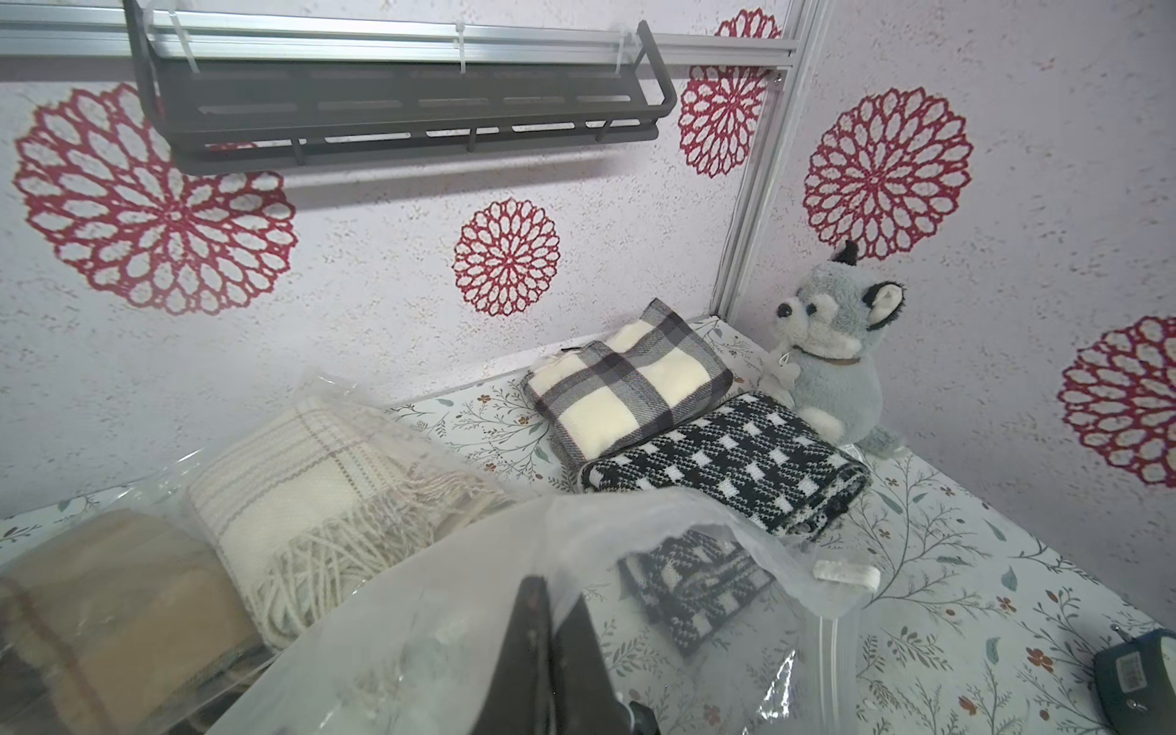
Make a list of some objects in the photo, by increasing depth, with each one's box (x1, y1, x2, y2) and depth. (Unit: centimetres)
- brown scarf: [0, 510, 270, 735], 30.1 cm
- gray metal rack: [124, 0, 676, 175], 32.4 cm
- cream fringed scarf: [189, 399, 511, 649], 37.7 cm
- gray plush dog: [774, 241, 904, 458], 45.0 cm
- gray metal rack: [0, 0, 835, 321], 71.7 cm

